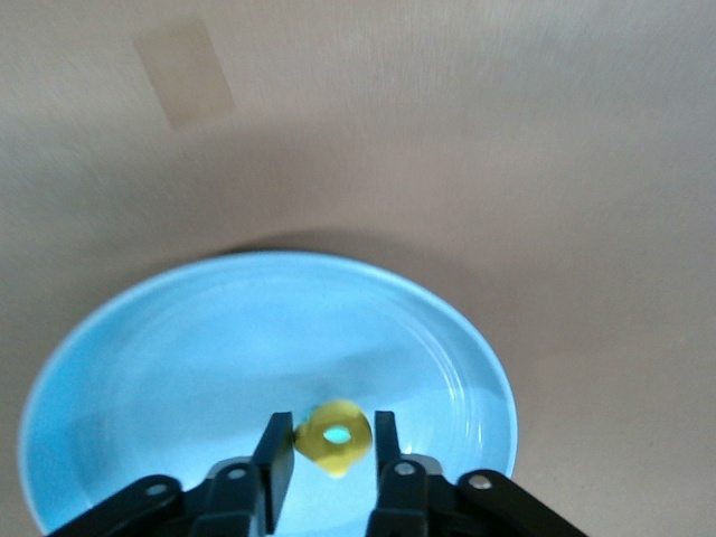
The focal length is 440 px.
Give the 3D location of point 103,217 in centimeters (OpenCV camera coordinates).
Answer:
(-9.3, -2.0, 15.5)

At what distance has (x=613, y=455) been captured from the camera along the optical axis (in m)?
0.232

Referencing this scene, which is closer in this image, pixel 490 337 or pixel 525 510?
pixel 525 510

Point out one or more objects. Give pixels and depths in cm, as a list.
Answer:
- blue plate (169,369): 17.4 cm

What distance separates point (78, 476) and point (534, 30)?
0.808 ft

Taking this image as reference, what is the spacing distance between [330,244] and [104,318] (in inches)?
3.28

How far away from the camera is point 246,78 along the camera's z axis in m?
0.145

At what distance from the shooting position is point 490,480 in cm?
10.7

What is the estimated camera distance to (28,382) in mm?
174

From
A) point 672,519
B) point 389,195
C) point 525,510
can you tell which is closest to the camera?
point 525,510

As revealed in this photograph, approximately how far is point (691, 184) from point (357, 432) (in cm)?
17.1

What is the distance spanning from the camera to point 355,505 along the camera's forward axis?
0.698ft

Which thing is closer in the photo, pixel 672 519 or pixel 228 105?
pixel 228 105

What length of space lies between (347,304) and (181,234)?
6.8 centimetres

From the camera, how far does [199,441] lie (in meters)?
0.188

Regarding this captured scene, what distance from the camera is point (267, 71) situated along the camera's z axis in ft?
0.477

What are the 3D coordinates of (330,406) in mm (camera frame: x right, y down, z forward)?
(-11, 47, 152)

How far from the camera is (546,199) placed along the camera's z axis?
0.574 feet
